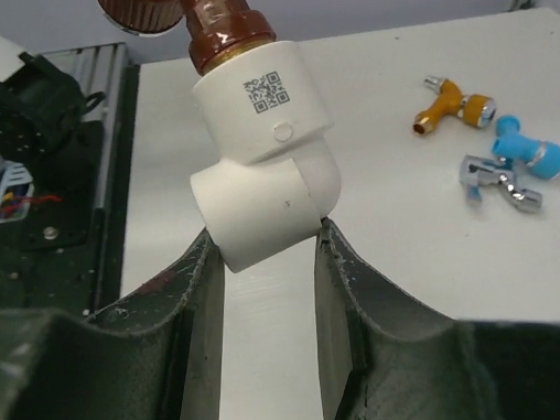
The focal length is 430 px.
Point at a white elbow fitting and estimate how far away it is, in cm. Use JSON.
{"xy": [265, 198], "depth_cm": 12.3}
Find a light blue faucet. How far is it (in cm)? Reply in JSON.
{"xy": [546, 158], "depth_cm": 46.0}
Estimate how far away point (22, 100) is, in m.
0.40
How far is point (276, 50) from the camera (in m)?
0.12
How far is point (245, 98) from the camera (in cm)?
12.1
